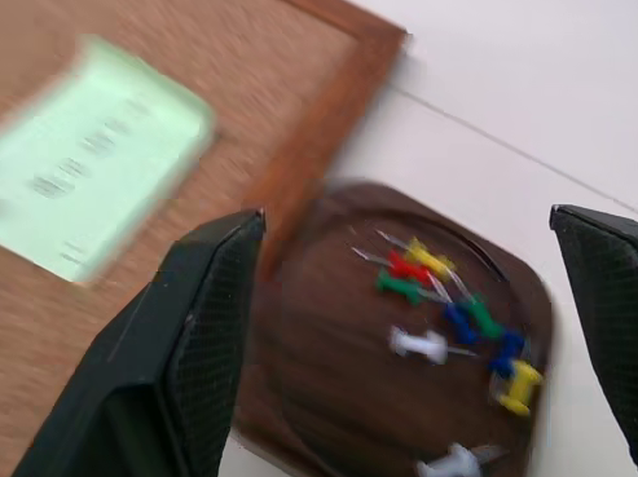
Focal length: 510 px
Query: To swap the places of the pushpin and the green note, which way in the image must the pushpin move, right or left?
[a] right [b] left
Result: b
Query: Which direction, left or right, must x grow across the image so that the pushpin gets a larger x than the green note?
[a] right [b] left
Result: a
